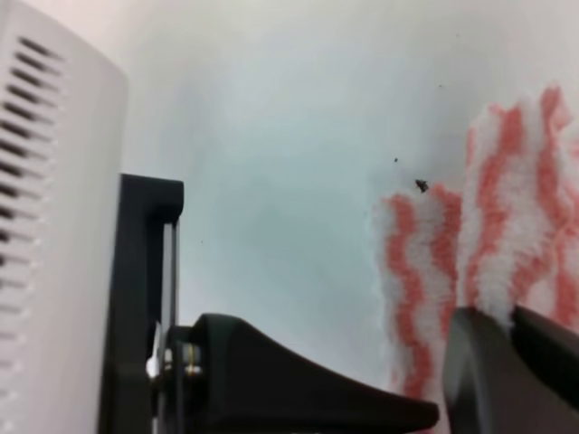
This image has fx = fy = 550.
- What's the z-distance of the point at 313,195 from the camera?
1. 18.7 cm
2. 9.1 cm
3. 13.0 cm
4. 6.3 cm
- 1. 18.7 cm
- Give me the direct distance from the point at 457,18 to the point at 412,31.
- 1.4 cm
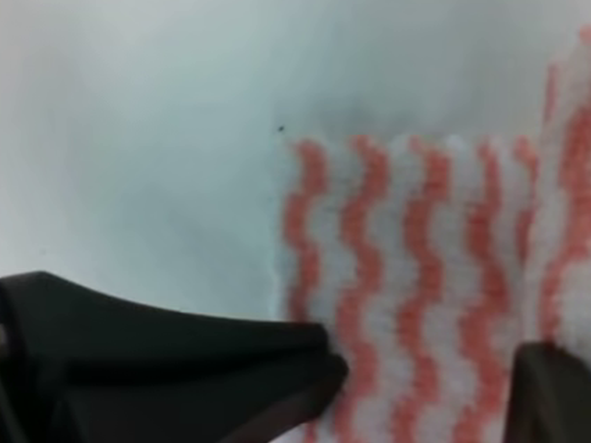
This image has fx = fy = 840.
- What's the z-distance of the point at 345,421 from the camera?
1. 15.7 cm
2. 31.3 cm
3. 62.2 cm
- 1. 15.7 cm
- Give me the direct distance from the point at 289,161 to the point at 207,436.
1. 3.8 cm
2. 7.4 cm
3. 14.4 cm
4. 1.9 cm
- 2. 7.4 cm
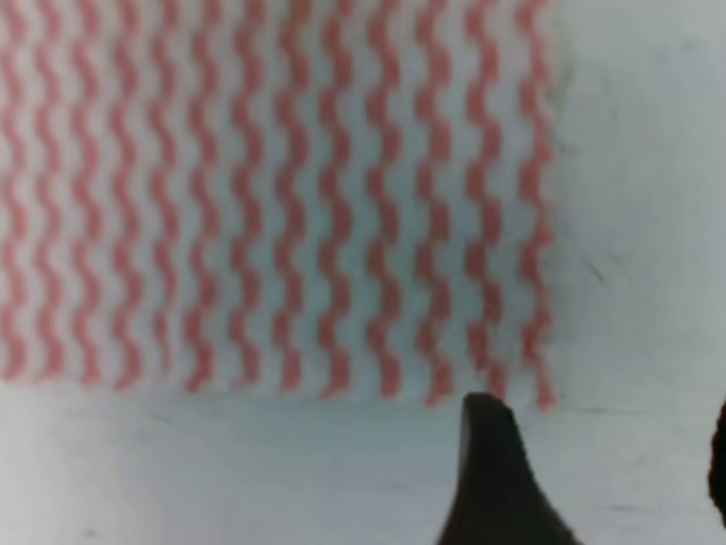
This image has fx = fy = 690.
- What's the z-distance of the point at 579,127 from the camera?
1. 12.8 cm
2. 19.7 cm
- 2. 19.7 cm
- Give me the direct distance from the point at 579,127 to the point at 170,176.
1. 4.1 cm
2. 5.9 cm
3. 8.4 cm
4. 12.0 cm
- 4. 12.0 cm
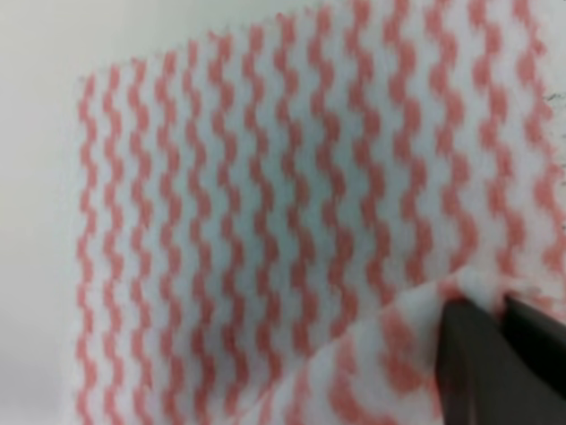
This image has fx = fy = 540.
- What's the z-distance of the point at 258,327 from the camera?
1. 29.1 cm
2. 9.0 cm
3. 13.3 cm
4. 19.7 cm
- 4. 19.7 cm
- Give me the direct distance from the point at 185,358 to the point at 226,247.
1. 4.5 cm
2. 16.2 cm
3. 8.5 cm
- 1. 4.5 cm
